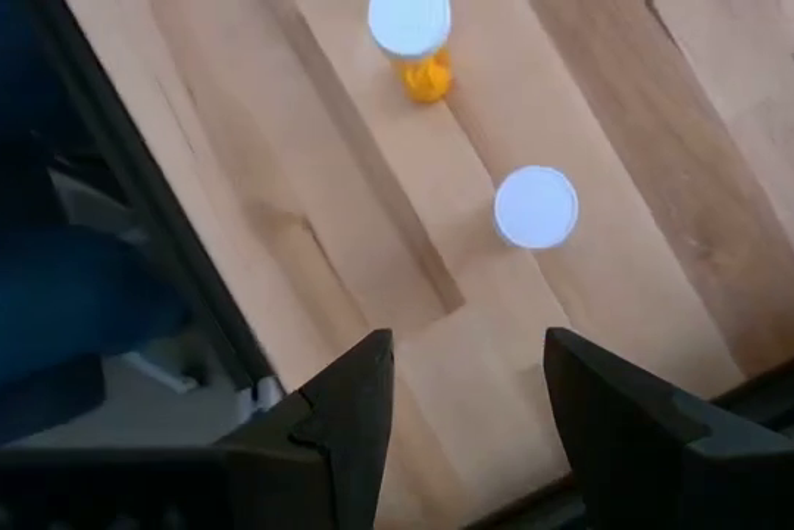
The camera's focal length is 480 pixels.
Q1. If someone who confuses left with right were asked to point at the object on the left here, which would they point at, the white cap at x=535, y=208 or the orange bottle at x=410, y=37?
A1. the white cap

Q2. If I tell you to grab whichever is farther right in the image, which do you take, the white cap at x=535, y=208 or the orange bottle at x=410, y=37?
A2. the white cap

